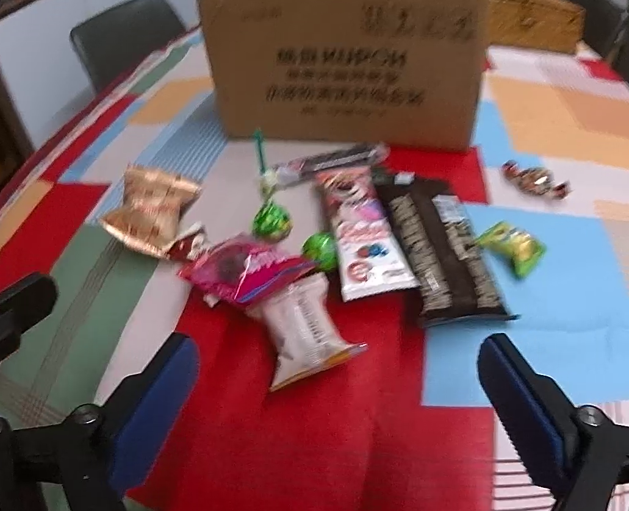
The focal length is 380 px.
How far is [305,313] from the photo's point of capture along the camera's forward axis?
18.7cm

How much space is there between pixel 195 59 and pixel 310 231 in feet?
1.49

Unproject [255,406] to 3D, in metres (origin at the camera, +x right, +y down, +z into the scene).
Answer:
(-0.031, 0.079, 0.184)

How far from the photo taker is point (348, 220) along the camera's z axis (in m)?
0.23

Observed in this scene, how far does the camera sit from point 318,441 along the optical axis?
0.17 m

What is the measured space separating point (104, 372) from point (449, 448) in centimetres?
20.1

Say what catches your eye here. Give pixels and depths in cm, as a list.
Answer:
- small wrapped candy (537,178): 25.5 cm
- white packet (305,333): 17.9 cm
- open cardboard box (345,52): 25.2 cm
- table (607,150): 29.2 cm
- dark striped bar (446,257): 20.6 cm
- white-and-pink bar (363,229): 22.5 cm

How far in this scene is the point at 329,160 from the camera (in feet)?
0.95

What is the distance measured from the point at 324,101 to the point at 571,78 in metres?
0.40

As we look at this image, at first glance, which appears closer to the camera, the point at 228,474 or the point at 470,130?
the point at 228,474

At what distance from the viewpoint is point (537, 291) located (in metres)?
0.21

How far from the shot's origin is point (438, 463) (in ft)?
0.50

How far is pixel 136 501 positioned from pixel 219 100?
0.31m

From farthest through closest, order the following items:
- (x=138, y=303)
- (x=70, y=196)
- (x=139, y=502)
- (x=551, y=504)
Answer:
(x=70, y=196) > (x=138, y=303) > (x=139, y=502) > (x=551, y=504)

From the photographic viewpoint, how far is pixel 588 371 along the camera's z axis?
0.17 m

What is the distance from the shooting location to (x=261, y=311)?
0.649 ft

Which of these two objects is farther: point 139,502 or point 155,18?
point 155,18

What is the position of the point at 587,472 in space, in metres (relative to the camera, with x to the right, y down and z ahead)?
(0.051, 0.043, 0.049)
